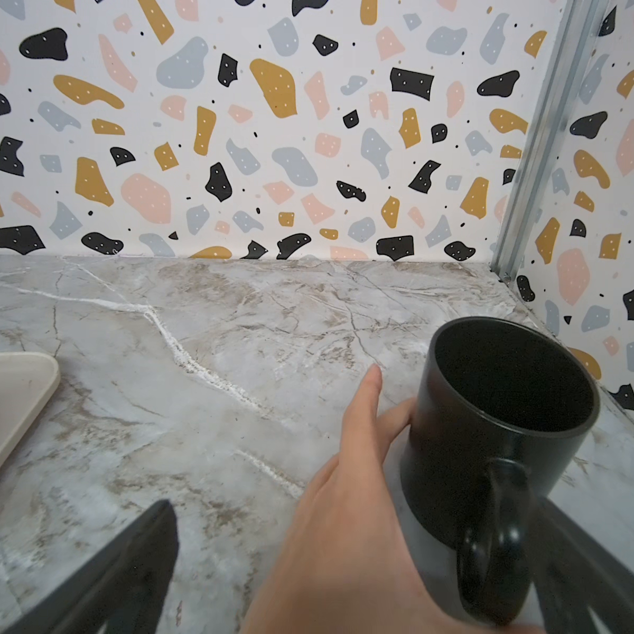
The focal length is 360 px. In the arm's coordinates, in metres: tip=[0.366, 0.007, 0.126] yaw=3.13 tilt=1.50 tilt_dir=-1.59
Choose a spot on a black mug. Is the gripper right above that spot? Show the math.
Black mug: pixel (499, 458)
Where the gripper would land: (345, 590)
Error right in the image ≈ 0.062 m
Error up in the image ≈ 0.044 m
Image right, in the arm's axes = (cos(yaw), sin(yaw)) = (cos(3.13), sin(3.13)) = (-1.000, 0.012)
Image up, in the arm's axes = (-sin(yaw), cos(yaw)) = (-0.012, -1.000)
Move = error right * image right + error up * image up = 0.062 * (-1.000, 0.012) + 0.044 * (-0.012, -1.000) = (-0.063, -0.043) m
Goal = tip + move = (0.366, 0.007) + (-0.063, -0.043) = (0.303, -0.036) m
Length of the move = sqrt((-0.063)^2 + (-0.043)^2) = 0.076 m
Lined up (within 0.02 m)? 0.076 >= 0.02, so no
